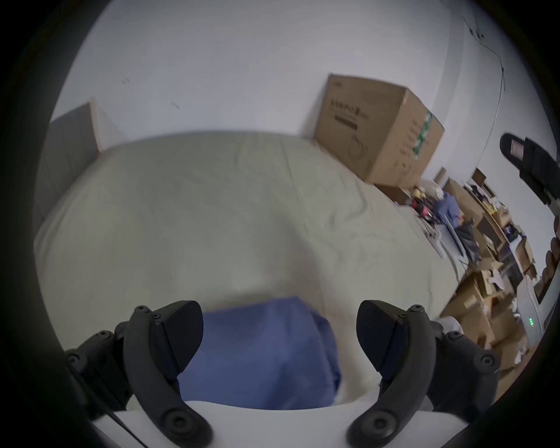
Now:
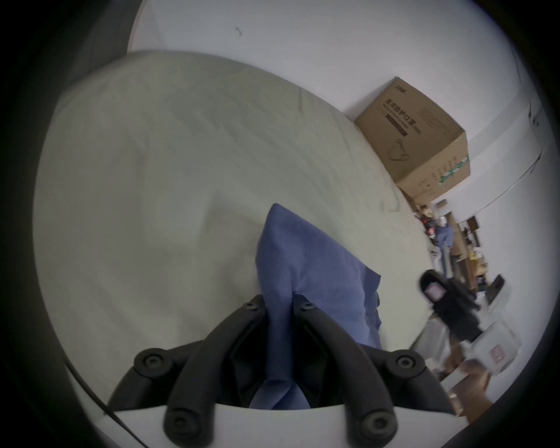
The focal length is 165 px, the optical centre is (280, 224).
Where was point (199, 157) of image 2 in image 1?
[143, 242]
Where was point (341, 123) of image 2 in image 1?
[290, 148]
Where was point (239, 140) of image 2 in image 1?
[169, 218]
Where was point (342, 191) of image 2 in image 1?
[266, 225]
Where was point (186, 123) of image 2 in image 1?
[136, 218]
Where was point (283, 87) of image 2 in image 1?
[225, 142]
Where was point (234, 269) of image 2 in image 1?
[160, 309]
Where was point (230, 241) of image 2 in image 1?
[158, 292]
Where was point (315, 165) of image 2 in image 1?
[235, 212]
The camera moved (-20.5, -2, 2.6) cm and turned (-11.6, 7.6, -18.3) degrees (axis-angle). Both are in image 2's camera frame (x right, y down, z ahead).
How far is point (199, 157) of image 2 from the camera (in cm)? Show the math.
Same point in image 1: (143, 242)
Lens distortion: too large to triangulate
Estimated depth ≈ 20.0 cm
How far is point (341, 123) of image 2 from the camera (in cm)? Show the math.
Same point in image 1: (290, 148)
Lens distortion: too large to triangulate
Estimated depth ≈ 68.6 cm
